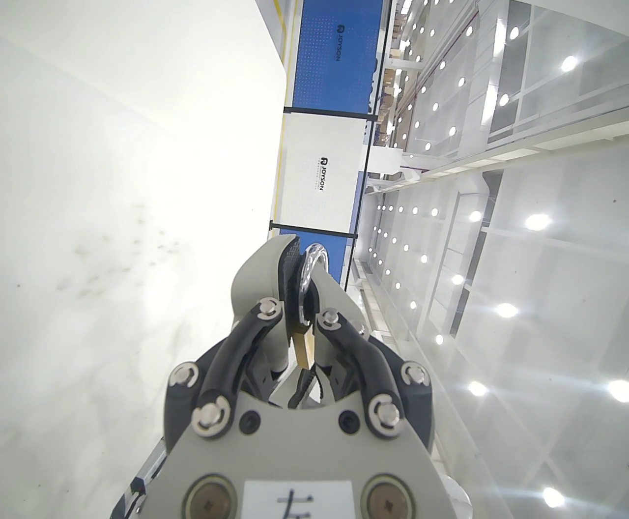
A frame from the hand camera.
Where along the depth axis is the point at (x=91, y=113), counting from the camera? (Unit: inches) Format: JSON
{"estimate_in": 5.3}
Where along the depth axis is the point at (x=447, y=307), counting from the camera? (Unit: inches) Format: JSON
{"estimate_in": 208.2}
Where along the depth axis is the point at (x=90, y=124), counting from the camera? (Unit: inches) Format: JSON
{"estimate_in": 5.3}
